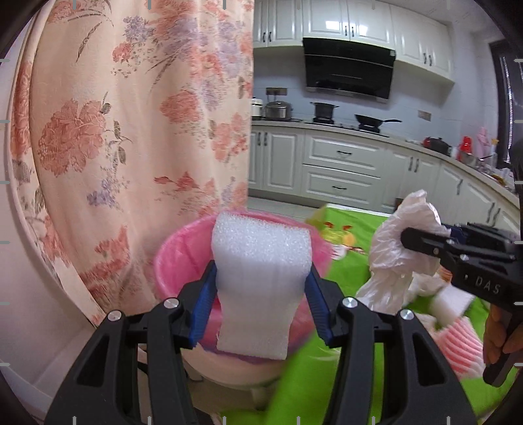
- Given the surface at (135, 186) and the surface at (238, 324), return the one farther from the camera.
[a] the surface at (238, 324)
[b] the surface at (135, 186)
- b
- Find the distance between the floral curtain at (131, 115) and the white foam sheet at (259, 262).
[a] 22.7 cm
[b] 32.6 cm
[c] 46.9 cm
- b
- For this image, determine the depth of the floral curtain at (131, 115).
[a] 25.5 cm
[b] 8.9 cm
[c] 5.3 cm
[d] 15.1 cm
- a
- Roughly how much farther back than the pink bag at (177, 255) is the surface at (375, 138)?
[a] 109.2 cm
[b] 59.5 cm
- a
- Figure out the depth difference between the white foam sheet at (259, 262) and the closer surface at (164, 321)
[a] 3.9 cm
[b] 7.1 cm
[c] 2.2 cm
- a
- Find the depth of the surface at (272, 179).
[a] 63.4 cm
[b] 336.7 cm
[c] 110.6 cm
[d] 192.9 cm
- d
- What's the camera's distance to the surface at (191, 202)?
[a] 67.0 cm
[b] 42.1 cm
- b
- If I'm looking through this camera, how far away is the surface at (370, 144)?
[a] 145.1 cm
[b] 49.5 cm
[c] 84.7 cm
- a
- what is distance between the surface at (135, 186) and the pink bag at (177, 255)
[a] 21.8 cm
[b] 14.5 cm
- b
